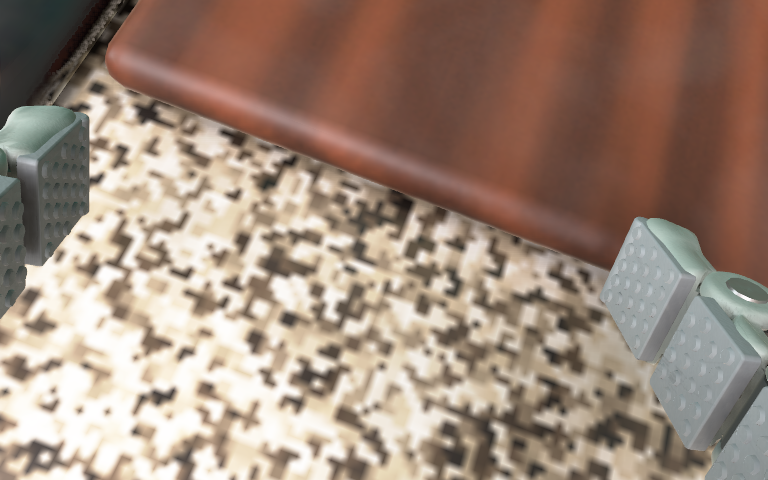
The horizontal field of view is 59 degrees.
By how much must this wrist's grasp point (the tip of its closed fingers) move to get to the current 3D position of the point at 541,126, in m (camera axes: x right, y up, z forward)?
(0.046, 0.024, 0.032)

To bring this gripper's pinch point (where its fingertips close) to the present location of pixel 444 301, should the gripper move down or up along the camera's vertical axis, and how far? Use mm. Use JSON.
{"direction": "down", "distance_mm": 22}

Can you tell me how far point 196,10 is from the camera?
183 millimetres

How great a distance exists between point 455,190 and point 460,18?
0.05 metres

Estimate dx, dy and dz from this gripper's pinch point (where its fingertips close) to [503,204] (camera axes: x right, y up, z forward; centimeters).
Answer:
(3.4, 0.3, 2.3)

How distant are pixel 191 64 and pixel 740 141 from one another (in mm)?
149

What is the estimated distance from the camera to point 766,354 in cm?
11.3

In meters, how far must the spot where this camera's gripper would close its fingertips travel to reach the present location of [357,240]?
0.03

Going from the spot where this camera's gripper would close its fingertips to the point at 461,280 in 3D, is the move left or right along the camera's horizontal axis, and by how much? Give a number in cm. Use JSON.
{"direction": "right", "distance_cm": 2.4}

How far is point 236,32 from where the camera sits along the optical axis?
182 millimetres

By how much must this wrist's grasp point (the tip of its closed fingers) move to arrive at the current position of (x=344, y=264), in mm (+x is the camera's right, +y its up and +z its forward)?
(-6, -12, 26)

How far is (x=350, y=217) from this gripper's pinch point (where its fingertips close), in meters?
0.03

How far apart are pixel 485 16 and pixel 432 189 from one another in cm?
5.7

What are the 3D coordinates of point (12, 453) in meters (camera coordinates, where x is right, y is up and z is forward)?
(-0.080, -0.046, 0.148)

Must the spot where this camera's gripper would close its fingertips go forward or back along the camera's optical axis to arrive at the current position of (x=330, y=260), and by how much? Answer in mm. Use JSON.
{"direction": "forward", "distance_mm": 26}

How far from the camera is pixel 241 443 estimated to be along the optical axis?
0.15 meters

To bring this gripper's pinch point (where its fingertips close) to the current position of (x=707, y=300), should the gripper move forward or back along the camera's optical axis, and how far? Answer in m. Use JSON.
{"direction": "back", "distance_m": 0.025}

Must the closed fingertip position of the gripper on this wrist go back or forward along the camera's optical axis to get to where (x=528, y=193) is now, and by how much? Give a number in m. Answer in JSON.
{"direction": "forward", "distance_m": 0.023}

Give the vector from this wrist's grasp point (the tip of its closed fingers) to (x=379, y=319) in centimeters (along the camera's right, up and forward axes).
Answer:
(0.3, -2.6, 2.1)

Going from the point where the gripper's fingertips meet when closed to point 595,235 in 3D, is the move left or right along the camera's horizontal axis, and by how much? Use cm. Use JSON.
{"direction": "right", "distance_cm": 5.7}
